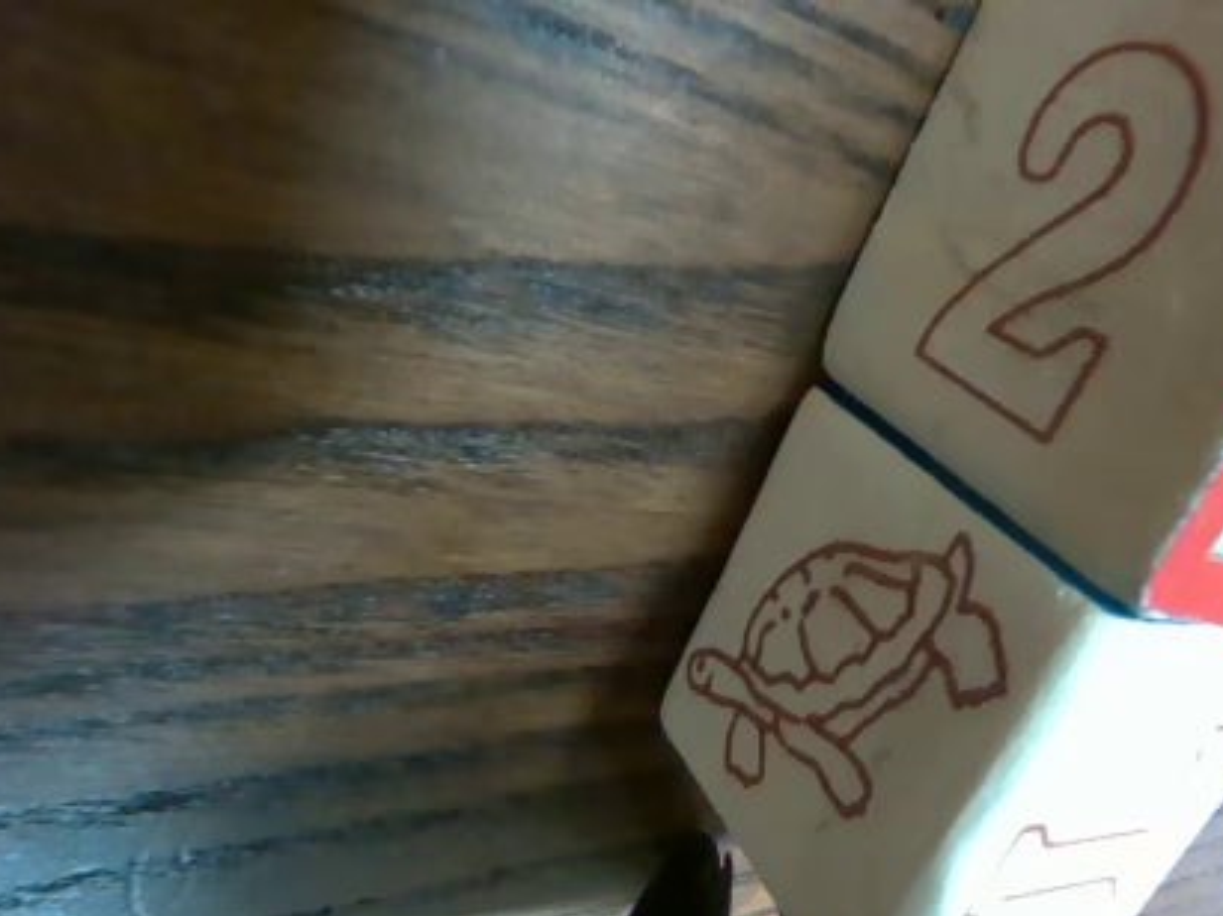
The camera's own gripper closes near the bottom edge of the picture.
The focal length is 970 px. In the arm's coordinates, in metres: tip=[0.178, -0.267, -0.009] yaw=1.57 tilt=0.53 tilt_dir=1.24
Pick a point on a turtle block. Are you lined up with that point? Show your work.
Turtle block: at (965, 742)
Going straight down, the gripper lands at: (723, 855)
Error right in the picture ≈ 0.003 m
Error up in the picture ≈ 0.039 m
Picture right, in the arm's axes = (cos(yaw), sin(yaw)) = (cos(1.57), sin(1.57)) = (0.001, 1.000)
Picture up, in the arm's axes = (-sin(yaw), cos(yaw)) = (-1.000, 0.001)
Move = error right × picture right + error up × picture up = 0.003 × (0.001, 1.000) + 0.039 × (-1.000, 0.001) = (-0.039, 0.003) m
New position = tip + move = (0.178, -0.267) + (-0.039, 0.003) = (0.139, -0.264) m
Length of the move = √((-0.039)² + 0.003²) = 0.039 m
Lined up (within 0.02 m)? 0.039 ≥ 0.02, so no
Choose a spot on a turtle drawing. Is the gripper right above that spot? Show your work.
Turtle drawing: at (867, 626)
Going straight down, the gripper lands at: (723, 855)
Error right in the picture ≈ 0.002 m
Error up in the picture ≈ 0.042 m
Picture right, in the arm's axes = (cos(yaw), sin(yaw)) = (cos(1.57), sin(1.57)) = (0.001, 1.000)
Picture up, in the arm's axes = (-sin(yaw), cos(yaw)) = (-1.000, 0.001)
Move = error right × picture right + error up × picture up = 0.002 × (0.001, 1.000) + 0.042 × (-1.000, 0.001) = (-0.042, 0.002) m
New position = tip + move = (0.178, -0.267) + (-0.042, 0.002) = (0.136, -0.265) m
Length of the move = √((-0.042)² + 0.002²) = 0.042 m
Lined up (within 0.02 m)? 0.042 ≥ 0.02, so no
